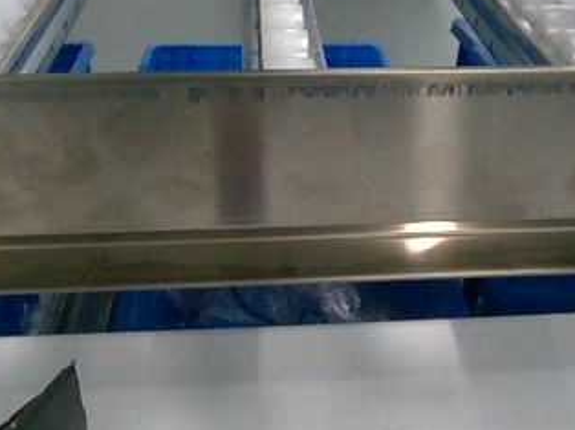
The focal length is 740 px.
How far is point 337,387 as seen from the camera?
371 millimetres

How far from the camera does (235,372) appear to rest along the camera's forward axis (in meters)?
0.38

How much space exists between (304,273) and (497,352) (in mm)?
142

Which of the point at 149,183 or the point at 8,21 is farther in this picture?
the point at 8,21

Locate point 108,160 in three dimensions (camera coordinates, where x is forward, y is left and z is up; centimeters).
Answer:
(27.0, 6.4, 1.9)

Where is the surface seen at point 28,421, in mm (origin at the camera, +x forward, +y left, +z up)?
(88, 31, -25)

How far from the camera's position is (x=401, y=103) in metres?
0.26

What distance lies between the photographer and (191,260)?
30.4cm

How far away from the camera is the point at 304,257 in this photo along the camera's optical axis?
0.31m

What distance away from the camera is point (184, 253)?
30.2 centimetres

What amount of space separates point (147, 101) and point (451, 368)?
217 mm

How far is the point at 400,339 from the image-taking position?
0.39 m

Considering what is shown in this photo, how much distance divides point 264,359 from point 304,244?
0.10m

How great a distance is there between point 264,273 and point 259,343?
9.5 cm

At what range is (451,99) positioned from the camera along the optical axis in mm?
262

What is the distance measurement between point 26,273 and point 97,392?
0.09m

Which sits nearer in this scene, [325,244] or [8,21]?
[325,244]

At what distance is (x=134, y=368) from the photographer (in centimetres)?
38.0

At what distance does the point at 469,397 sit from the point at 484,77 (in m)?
0.18

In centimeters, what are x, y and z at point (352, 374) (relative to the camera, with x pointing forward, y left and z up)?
(37.7, -3.3, -8.2)
